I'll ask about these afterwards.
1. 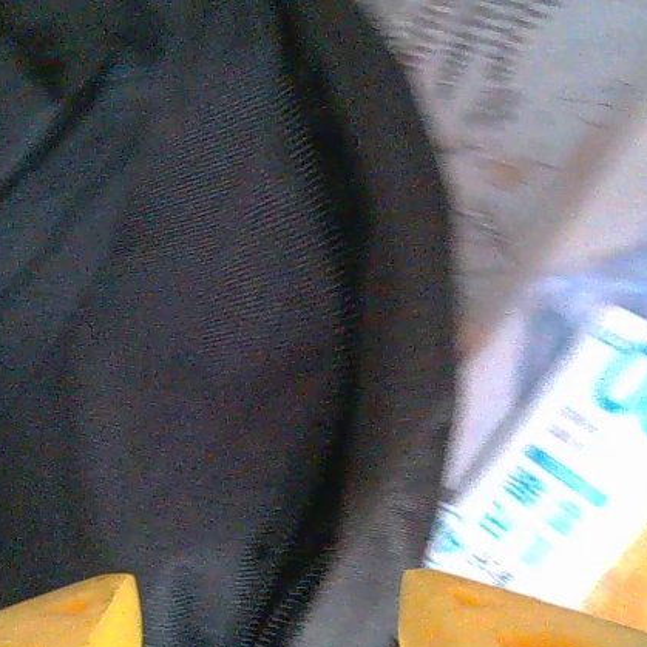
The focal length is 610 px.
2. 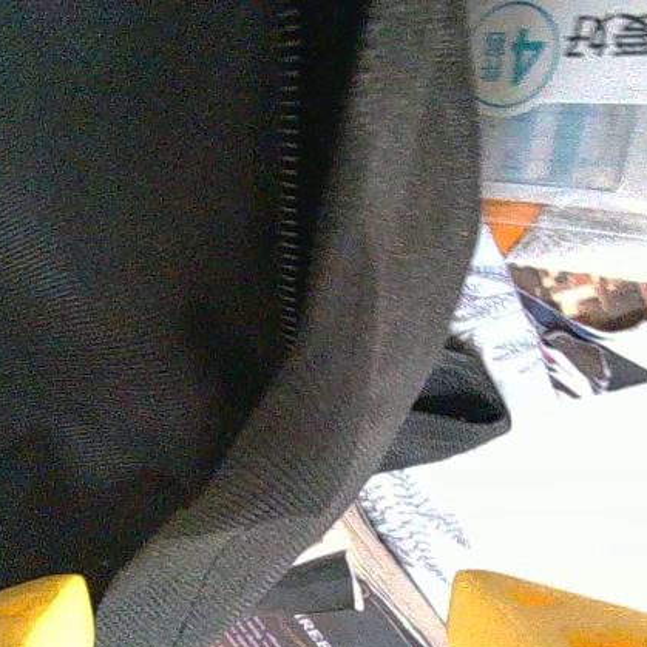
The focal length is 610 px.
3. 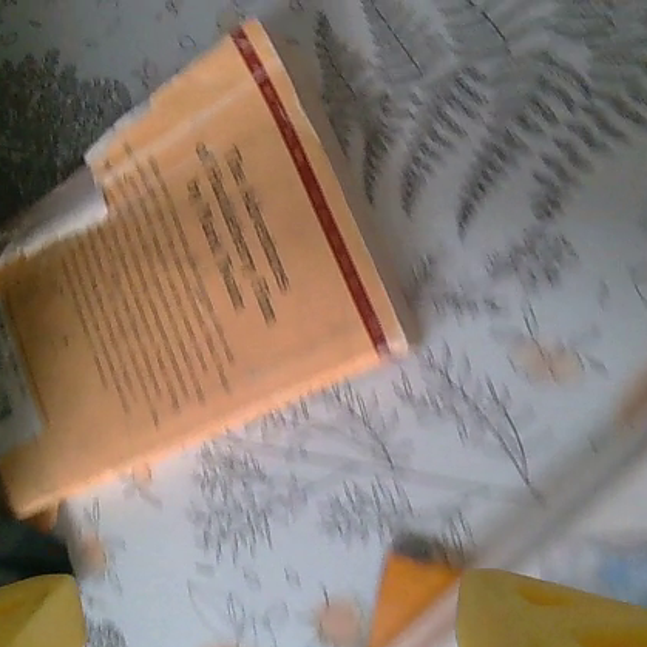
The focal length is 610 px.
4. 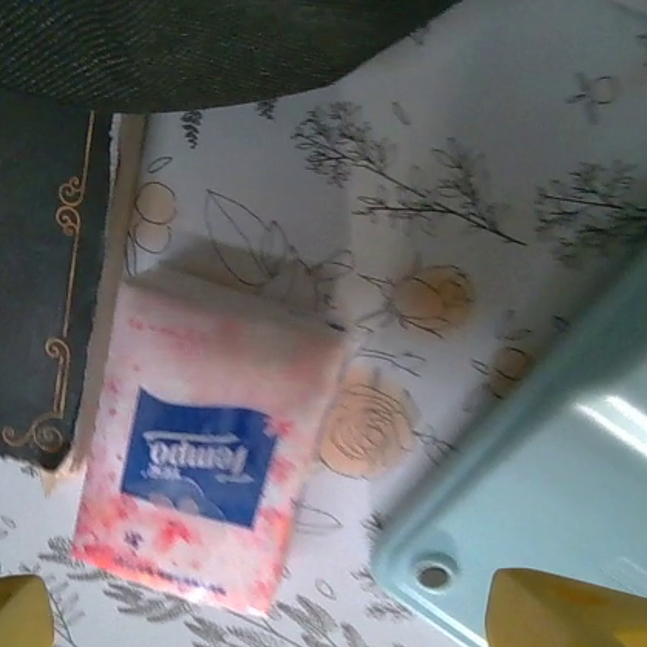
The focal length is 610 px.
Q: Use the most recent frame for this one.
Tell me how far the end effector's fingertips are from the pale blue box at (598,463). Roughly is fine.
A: 3 inches.
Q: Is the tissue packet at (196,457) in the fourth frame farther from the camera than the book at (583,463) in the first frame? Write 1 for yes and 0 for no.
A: 0
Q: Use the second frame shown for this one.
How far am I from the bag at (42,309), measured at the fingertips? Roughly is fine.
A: 4 inches.
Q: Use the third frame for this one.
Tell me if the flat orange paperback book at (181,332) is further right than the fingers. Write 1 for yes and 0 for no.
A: 0
